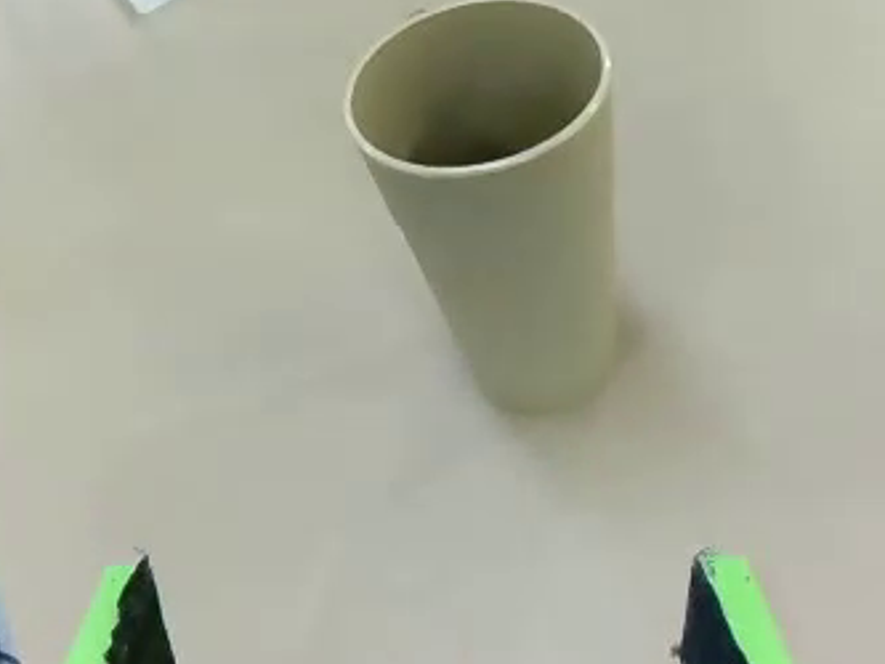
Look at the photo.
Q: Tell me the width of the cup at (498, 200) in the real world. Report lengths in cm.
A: 7.6 cm
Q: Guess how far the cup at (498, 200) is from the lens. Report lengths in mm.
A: 298 mm
